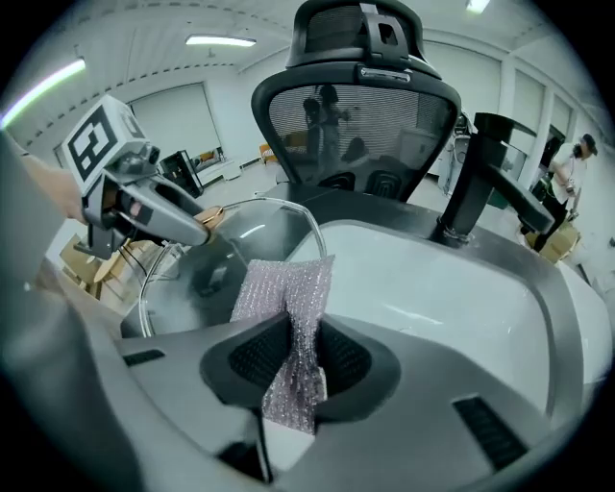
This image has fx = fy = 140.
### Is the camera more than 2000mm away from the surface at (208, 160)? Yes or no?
Yes.

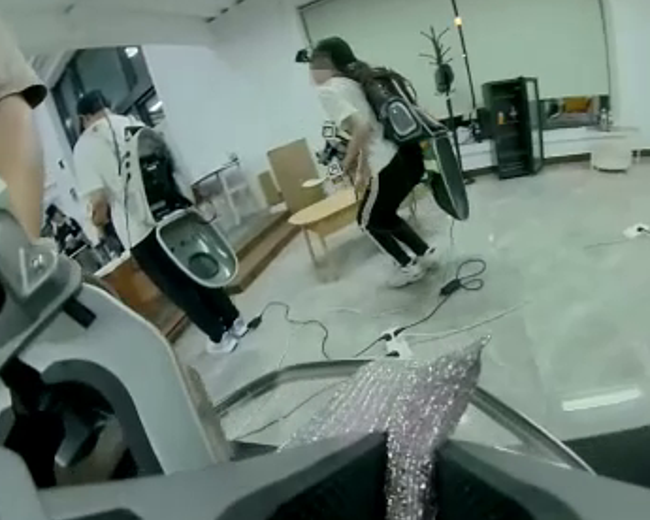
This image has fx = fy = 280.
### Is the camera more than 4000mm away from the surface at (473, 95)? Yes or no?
No.

